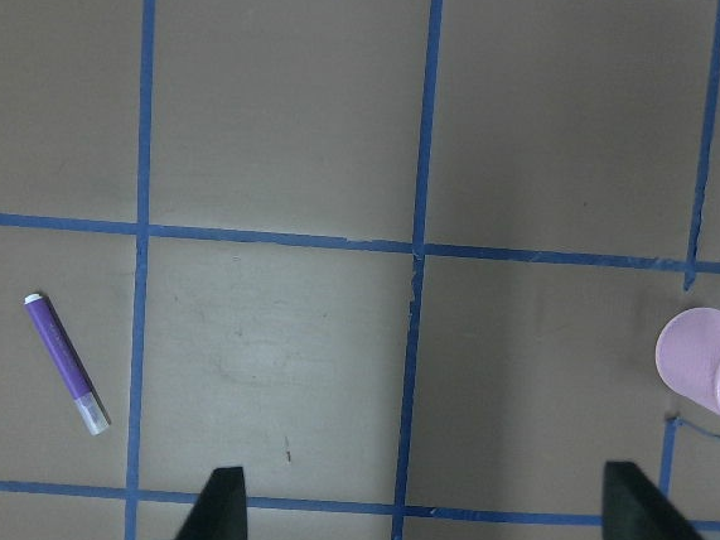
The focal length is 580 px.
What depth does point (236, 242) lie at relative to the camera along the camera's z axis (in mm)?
511

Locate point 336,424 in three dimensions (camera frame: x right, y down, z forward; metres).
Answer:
(-0.021, 0.139, 0.526)

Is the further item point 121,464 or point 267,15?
point 121,464

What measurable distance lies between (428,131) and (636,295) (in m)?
0.234

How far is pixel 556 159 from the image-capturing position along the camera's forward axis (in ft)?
1.644

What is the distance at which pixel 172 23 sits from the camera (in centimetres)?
49.4

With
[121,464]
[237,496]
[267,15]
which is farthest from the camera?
[121,464]

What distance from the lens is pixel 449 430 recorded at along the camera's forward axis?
20.67 inches

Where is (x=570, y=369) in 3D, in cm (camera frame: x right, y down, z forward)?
(18.8, 8.9, 51.8)

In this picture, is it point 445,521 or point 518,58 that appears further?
point 445,521

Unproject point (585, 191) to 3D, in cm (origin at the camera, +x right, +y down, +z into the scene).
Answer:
(19.6, -6.9, 50.3)

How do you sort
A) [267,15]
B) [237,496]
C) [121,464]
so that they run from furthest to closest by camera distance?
[121,464] → [267,15] → [237,496]

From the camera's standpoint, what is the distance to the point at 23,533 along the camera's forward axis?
1.765 ft

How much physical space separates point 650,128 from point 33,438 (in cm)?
60.8

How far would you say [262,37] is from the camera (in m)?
0.494

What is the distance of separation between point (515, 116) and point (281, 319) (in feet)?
0.879

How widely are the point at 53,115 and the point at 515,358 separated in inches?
17.75

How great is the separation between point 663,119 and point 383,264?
0.272 meters

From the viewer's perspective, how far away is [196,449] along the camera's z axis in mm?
529

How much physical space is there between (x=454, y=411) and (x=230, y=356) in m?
0.206

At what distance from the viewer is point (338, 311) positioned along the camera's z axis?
516 millimetres

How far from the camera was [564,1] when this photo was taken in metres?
0.488
